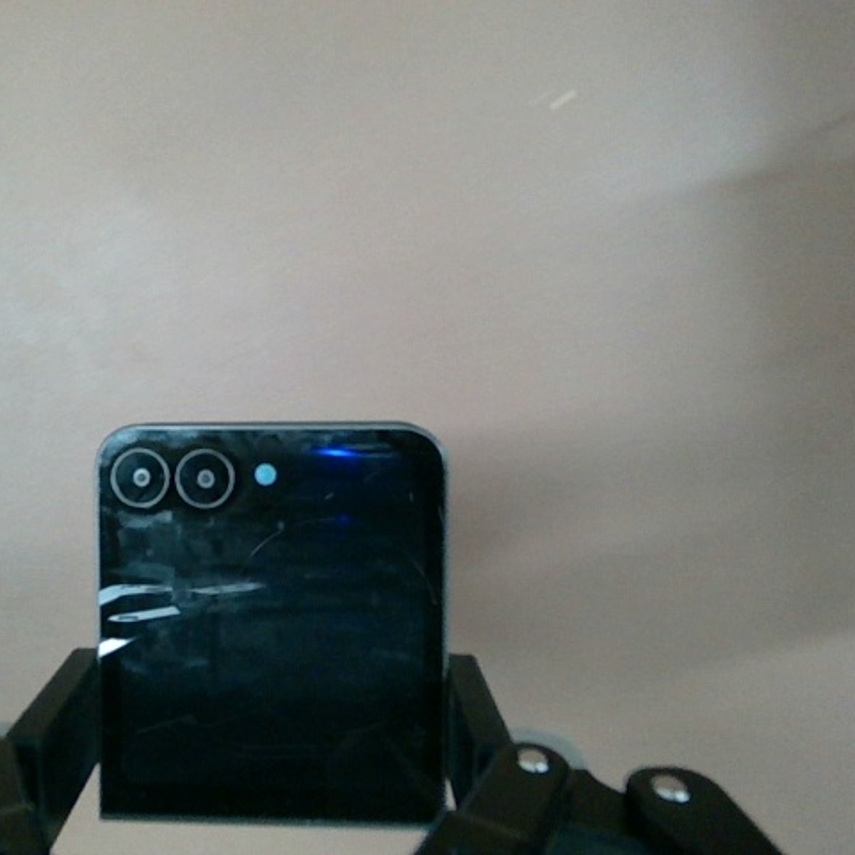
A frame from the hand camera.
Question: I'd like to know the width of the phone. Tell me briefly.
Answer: About 79 mm.

